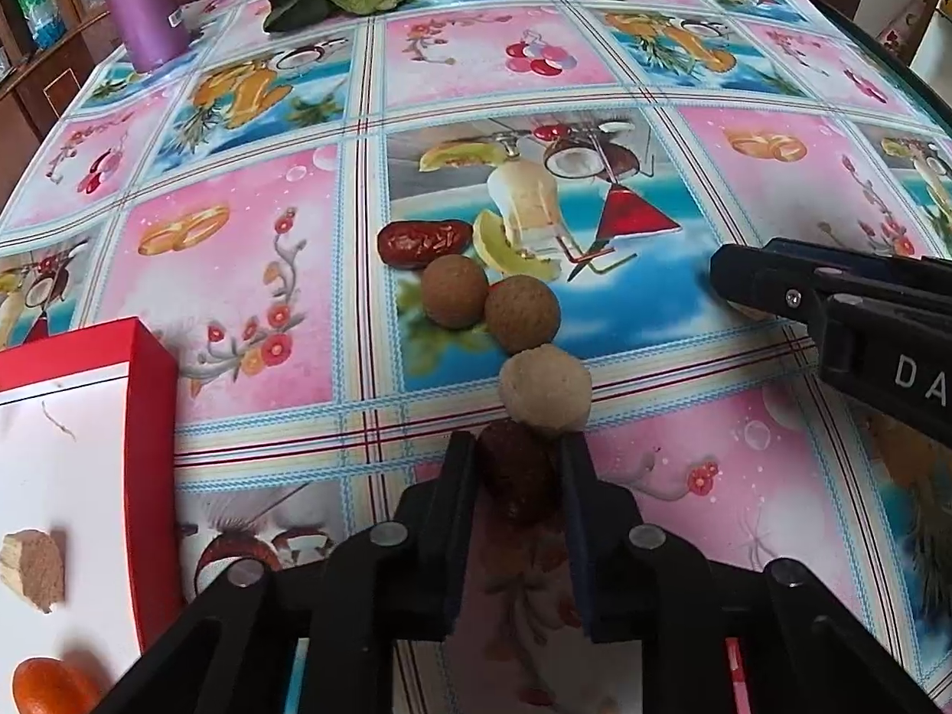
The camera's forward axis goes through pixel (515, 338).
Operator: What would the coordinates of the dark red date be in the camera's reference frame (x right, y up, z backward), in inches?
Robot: [0.1, -1.4, -4.4]
